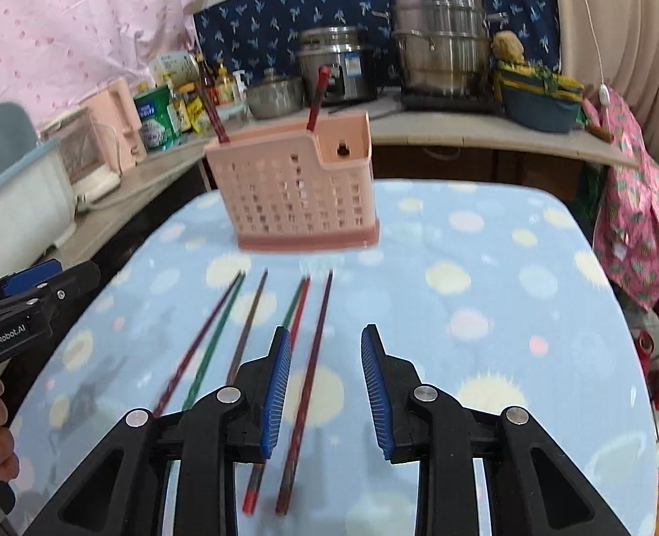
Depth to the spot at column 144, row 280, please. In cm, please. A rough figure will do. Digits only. 38
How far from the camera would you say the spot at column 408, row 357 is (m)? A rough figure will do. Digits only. 0.24
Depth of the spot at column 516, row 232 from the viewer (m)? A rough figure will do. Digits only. 0.34
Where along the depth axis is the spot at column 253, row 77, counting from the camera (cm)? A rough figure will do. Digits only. 112
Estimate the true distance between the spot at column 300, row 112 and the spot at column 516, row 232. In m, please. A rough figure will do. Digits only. 0.76
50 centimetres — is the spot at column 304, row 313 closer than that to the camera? Yes.
